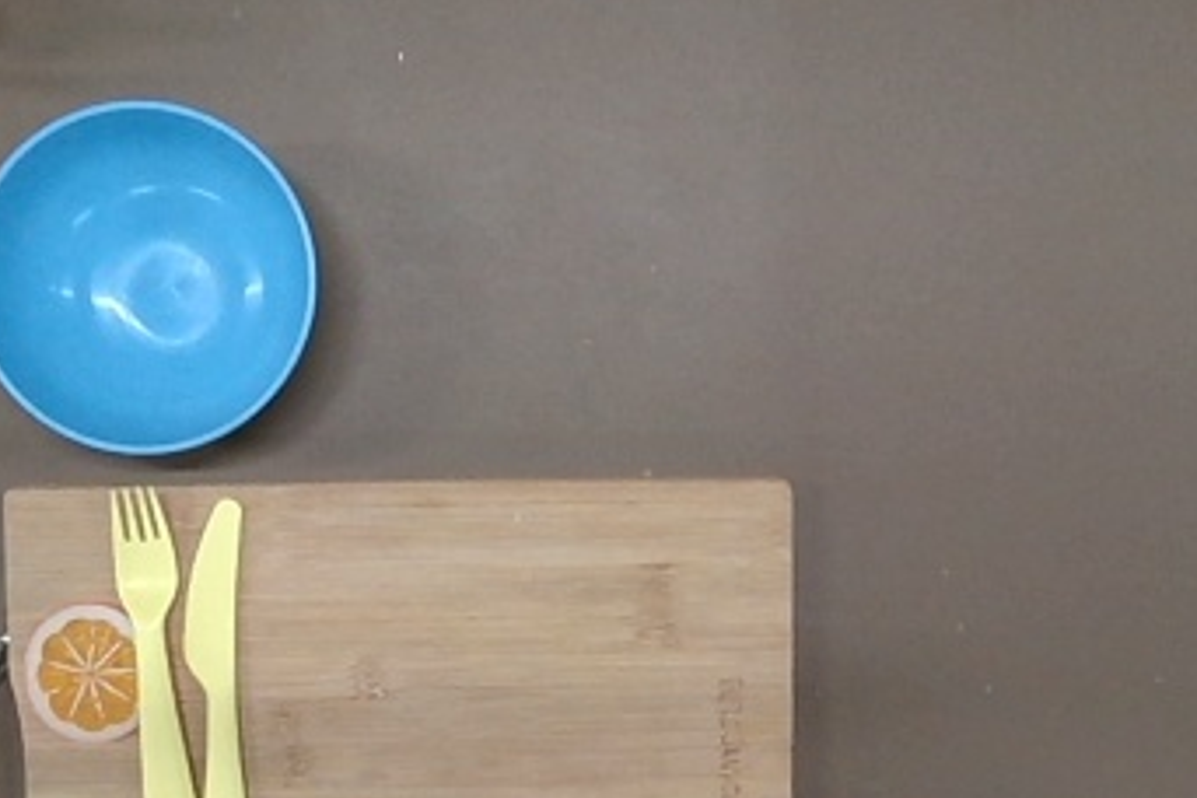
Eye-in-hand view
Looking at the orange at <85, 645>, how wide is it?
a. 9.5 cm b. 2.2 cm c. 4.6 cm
c. 4.6 cm
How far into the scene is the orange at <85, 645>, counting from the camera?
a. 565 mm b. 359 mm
a. 565 mm
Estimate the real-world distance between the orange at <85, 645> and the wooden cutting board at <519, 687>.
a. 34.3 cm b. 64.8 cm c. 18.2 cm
c. 18.2 cm
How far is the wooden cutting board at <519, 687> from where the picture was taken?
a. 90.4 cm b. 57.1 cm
b. 57.1 cm
